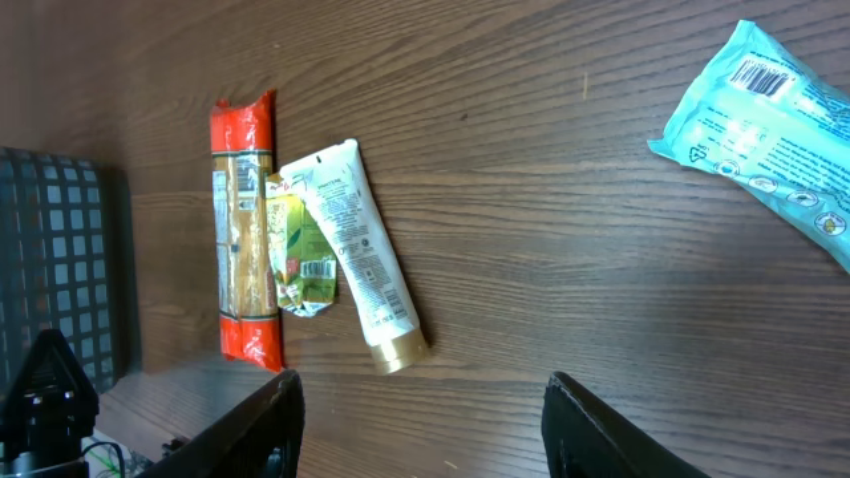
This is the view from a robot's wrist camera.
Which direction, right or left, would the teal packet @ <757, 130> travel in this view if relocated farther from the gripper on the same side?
right
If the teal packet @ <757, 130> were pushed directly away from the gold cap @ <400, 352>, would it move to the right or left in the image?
right
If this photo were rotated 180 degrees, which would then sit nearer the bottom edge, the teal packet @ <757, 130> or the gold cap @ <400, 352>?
the teal packet
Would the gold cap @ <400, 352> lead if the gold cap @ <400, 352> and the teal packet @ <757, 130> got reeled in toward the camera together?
no
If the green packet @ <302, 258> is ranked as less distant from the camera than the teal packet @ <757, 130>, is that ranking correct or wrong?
wrong
